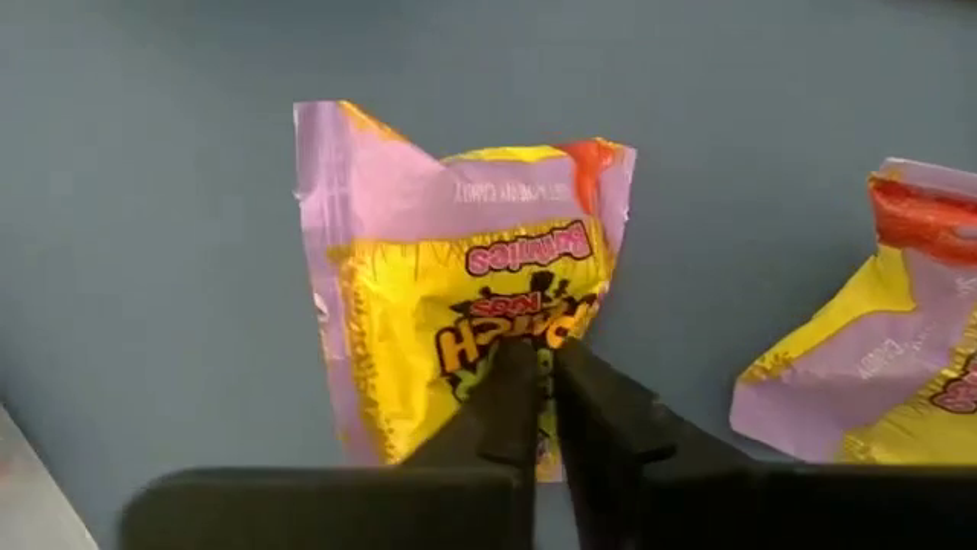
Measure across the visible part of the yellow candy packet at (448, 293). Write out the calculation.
Actual size ~ 5.5 cm
Opposite edges: (310, 276), (595, 312)
Apparent size = sqrt((595 - 310)**2 + (312 - 276)**2) = 287 px
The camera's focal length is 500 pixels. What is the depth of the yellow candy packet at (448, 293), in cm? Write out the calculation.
Depth = focal length * actual size / apparent size = 500 * 5.5 / 287 = 9.6 cm
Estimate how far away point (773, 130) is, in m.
0.105
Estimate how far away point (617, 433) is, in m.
0.065
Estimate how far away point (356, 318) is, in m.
0.091
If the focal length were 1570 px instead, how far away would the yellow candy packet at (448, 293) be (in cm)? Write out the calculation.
Depth = focal length * actual size / apparent size = 1570 * 5.5 / 287 = 30.1 cm
